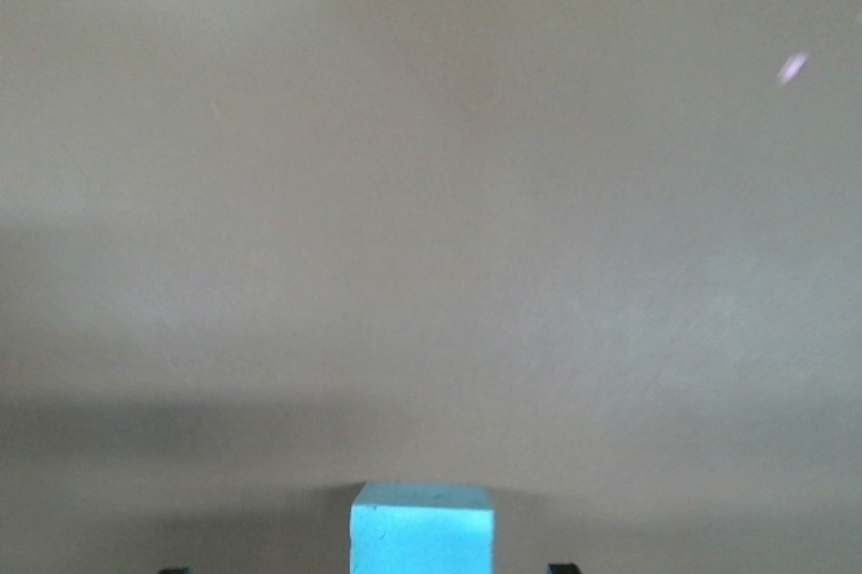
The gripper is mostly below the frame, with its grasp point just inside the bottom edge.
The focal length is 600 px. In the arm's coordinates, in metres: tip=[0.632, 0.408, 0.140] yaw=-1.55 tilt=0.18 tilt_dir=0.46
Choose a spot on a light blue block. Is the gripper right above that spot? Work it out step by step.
Light blue block: pixel (420, 537)
Where the gripper would land: (398, 512)
Gap right in the image ≈ 0.009 m
Gap up in the image ≈ -0.010 m
Image right, in the arm's axes = (cos(yaw), sin(yaw)) = (cos(-1.55), sin(-1.55)) = (0.021, -1.000)
Image up, in the arm's axes = (-sin(yaw), cos(yaw)) = (1.000, 0.021)
Move = gap right × image right + gap up × image up = 0.009 × (0.021, -1.000) + (-0.010) × (1.000, 0.021) = (-0.010, -0.009) m
New position = tip + move = (0.632, 0.408) + (-0.010, -0.009) = (0.622, 0.399) m
Distance to move = √((-0.010)² + (-0.009)²) = 0.013 m
Lined up (within 0.02 m)? 0.013 < 0.02, so yes
